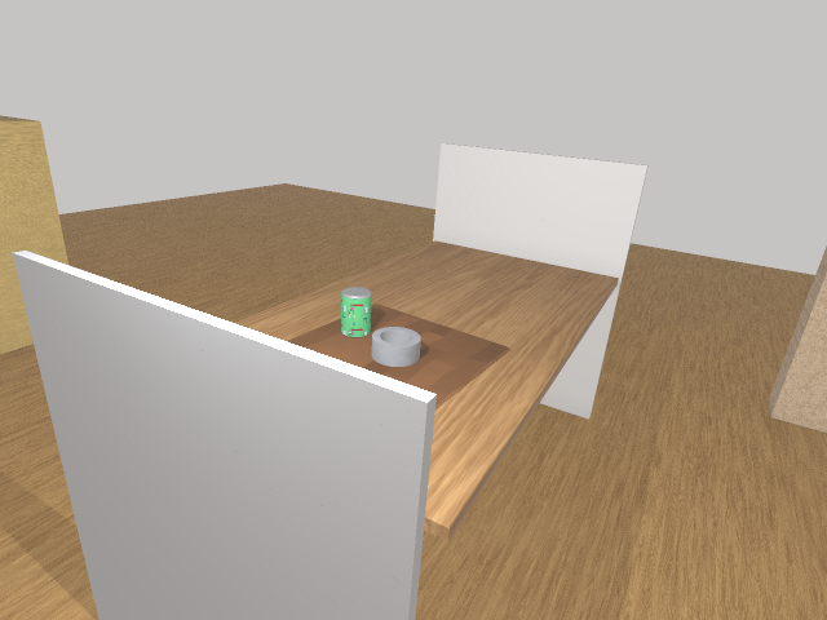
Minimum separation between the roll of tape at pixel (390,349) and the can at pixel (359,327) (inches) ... 2.4
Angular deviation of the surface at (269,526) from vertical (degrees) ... 0
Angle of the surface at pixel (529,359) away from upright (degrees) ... 90
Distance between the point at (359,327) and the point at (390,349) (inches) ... 6.2
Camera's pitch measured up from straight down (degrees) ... 68
